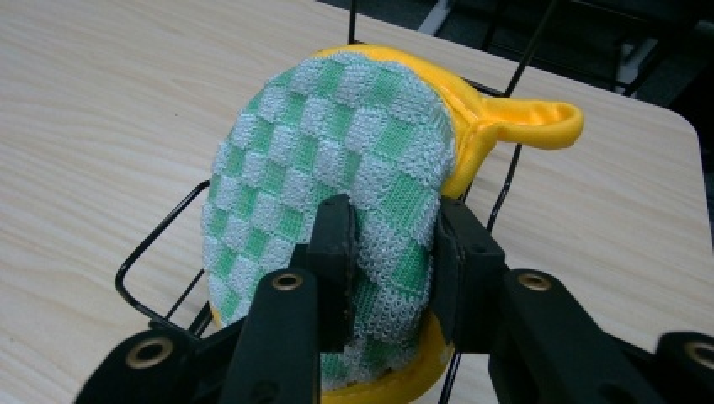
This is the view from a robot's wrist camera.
farther target (the pot holder at (x=337, y=184), the point at (x=271, y=315)) ... pot holder at (x=337, y=184)
the point at (x=167, y=204) distance from viewpoint (centimeters) ... 24.0
the point at (x=376, y=91) z-depth (centimeters) ... 9.7
estimated depth of the point at (x=95, y=106) (centimeters) ... 28.5
the point at (x=202, y=150) z-depth (centimeters) ... 26.6
sensor-to-point at (x=167, y=201) distance (centimeters) ... 24.2
the point at (x=504, y=221) to the pot holder at (x=337, y=184) straight line (centimeters) ... 18.5
